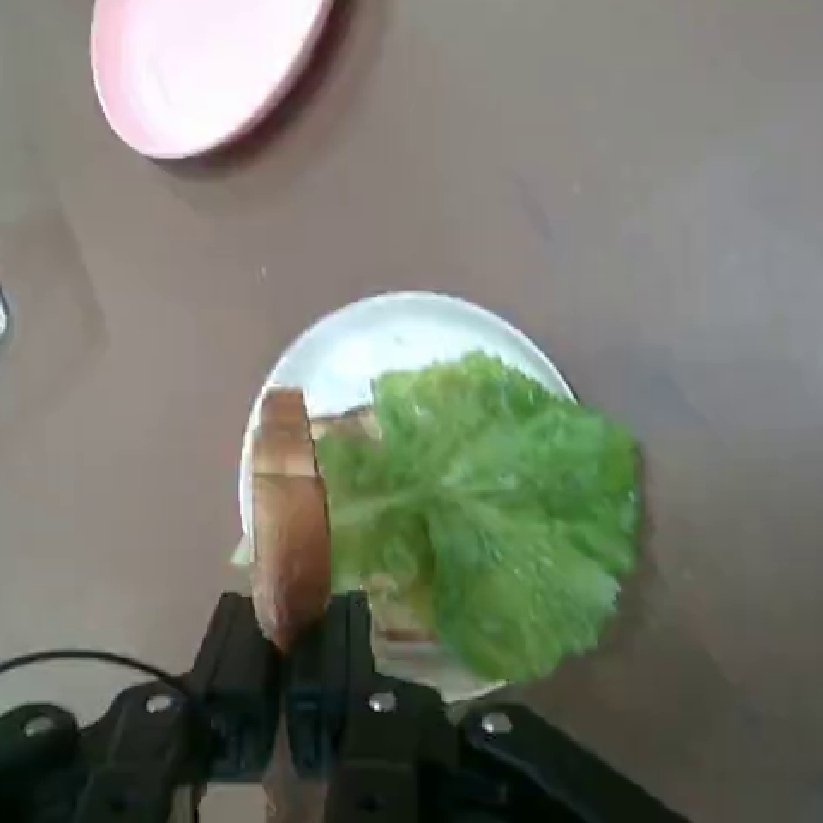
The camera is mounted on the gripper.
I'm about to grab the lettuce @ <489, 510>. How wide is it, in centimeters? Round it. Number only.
13
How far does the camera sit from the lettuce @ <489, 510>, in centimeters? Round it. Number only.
25
